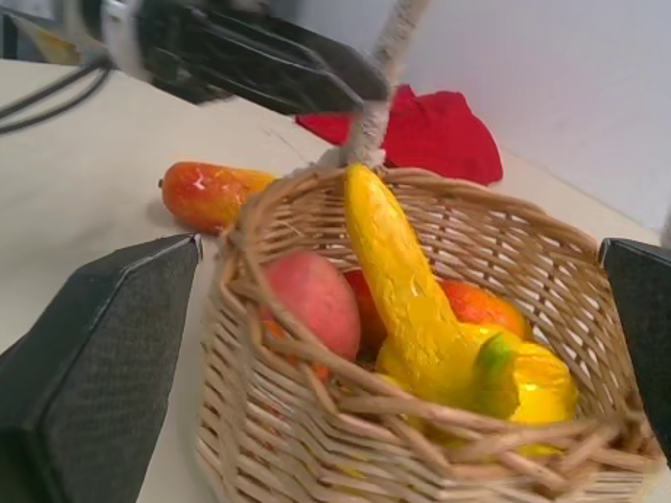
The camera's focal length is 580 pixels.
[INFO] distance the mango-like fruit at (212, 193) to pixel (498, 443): 291 millimetres
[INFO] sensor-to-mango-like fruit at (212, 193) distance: 398 millimetres
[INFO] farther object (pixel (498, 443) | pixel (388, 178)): Pixel (388, 178)
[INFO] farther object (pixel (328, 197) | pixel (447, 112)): Pixel (447, 112)
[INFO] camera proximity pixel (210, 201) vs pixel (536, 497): Pixel (536, 497)
